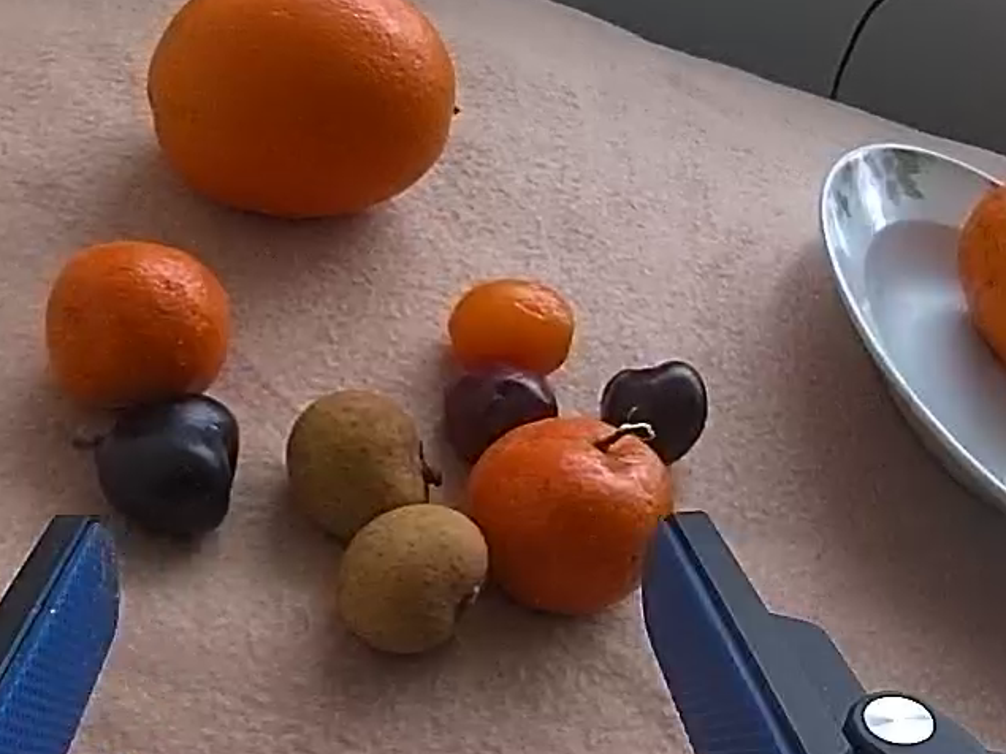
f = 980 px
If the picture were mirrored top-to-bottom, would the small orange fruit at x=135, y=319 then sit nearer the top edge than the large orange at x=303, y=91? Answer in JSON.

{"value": "yes"}

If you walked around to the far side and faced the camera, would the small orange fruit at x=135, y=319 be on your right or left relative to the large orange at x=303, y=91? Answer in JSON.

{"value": "right"}

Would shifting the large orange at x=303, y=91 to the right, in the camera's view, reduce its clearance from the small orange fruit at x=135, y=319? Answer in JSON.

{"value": "no"}

